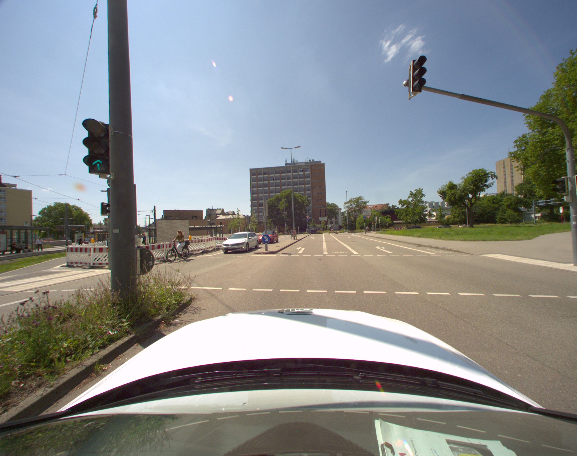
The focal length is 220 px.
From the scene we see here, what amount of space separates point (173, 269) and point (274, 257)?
4828 mm

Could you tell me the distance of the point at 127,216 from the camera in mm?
3741

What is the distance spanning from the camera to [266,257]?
11.9 m

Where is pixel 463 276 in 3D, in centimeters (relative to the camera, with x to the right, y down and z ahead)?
(519, 149, 657)

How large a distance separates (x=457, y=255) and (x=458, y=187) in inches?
1574

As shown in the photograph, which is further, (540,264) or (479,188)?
(479,188)

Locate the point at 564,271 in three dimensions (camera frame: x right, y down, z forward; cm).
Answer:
(897, 144, 711)

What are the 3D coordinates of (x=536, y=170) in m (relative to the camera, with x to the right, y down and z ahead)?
(26.26, -5.99, 23.23)

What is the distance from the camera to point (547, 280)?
5908 mm

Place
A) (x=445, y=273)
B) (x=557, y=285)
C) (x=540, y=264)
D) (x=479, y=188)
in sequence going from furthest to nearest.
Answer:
1. (x=479, y=188)
2. (x=540, y=264)
3. (x=445, y=273)
4. (x=557, y=285)

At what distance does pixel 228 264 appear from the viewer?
9811 millimetres

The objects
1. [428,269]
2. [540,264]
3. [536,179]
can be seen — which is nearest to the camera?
[428,269]

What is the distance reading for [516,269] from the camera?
24.6 feet

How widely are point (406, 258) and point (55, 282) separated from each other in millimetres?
14360

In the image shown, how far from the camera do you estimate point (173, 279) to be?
4399 millimetres

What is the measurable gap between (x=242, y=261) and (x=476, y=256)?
11.5 meters

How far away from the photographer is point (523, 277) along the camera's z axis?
637 centimetres

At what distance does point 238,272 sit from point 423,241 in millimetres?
18675

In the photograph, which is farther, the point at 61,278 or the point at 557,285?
the point at 61,278

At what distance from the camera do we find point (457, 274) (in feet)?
22.4

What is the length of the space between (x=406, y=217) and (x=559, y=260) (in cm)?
7700

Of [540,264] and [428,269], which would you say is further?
[540,264]

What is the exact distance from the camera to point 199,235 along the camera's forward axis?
47766 mm
